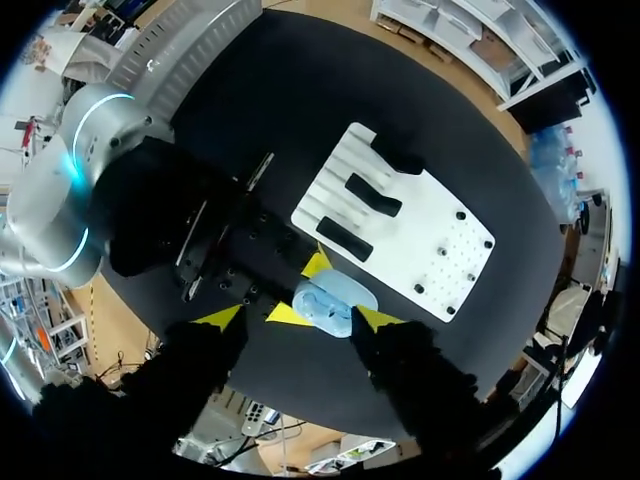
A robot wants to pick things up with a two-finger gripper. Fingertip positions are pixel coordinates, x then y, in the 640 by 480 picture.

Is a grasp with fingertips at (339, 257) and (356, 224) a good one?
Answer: Yes

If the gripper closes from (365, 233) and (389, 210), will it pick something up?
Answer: No

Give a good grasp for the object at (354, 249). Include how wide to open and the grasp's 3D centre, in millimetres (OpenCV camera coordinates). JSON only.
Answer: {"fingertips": [[332, 251], [351, 221]], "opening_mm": 42, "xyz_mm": [42, 4, 250]}

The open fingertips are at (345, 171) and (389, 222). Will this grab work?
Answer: Yes

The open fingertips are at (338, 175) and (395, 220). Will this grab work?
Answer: Yes

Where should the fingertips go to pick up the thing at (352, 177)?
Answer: [[359, 211], [378, 182]]

